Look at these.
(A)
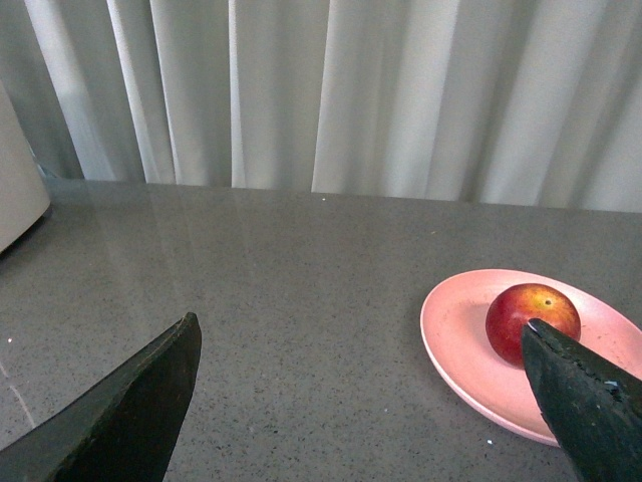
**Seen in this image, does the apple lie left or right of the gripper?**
right

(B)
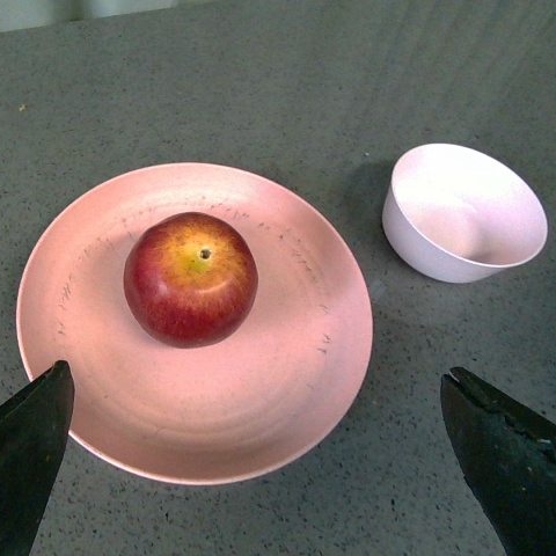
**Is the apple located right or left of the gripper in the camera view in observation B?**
left

